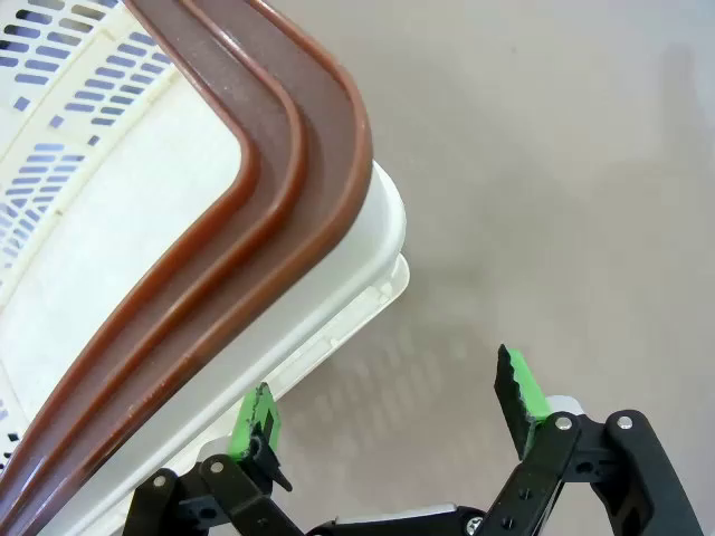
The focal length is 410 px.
Q: Depth check: which is nearer the camera, pixel (565, 99) or pixel (98, 269)?
A: Pixel (565, 99) is closer to the camera.
Q: Please give distance of pixel (565, 99) from pixel (642, 132).
A: My estimate is 6.4 cm.
Q: Length of the straight line joining pixel (437, 241) and pixel (98, 269)?
A: Close to 26.1 cm.
Q: Tell me the distance from the camera to pixel (445, 211).
A: About 24.6 cm from the camera.
Q: Any idea how far pixel (640, 118) is from pixel (445, 211)?
A: Roughly 17.0 cm.
Q: So how far away from us is pixel (437, 241) in this picture?
A: That's 24.5 cm.
Q: What depth does the camera see pixel (642, 132) at?
A: About 22.8 cm from the camera.
